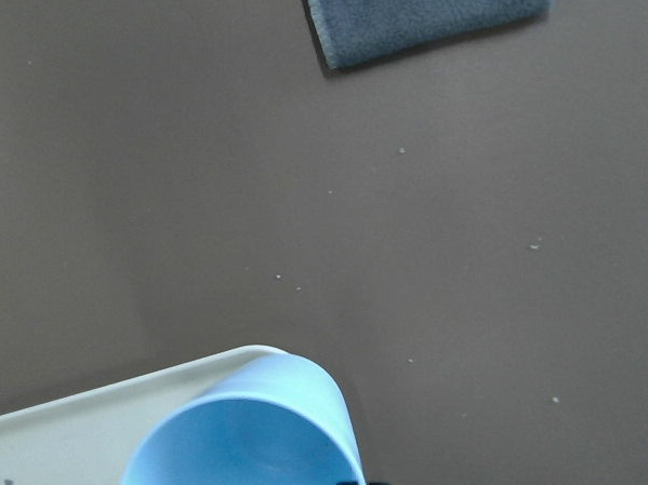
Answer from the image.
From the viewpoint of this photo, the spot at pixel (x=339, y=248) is 271 mm away.
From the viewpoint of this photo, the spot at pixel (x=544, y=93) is 261 mm away.
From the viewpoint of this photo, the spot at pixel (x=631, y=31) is 257 mm away.
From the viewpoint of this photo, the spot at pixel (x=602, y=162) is 256 mm away.
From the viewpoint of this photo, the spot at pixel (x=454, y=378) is 259 mm away.
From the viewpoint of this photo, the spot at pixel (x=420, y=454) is 259 mm away.
